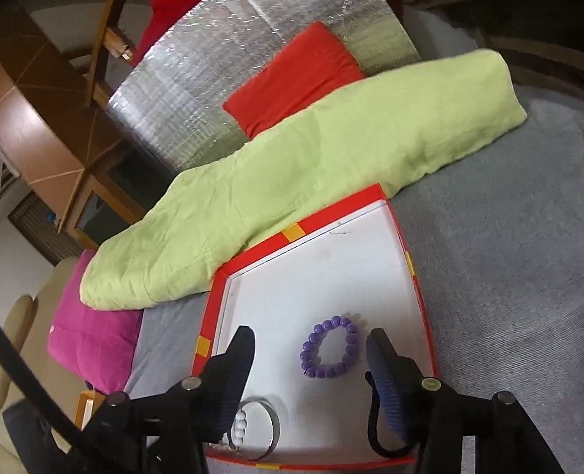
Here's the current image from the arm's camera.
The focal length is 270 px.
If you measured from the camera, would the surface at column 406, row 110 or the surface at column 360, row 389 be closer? the surface at column 360, row 389
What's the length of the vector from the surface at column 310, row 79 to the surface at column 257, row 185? about 46.8 cm
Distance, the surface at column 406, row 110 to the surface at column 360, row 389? about 28.4 cm
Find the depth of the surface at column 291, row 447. about 16.7 cm
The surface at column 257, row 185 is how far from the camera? about 36.1 cm
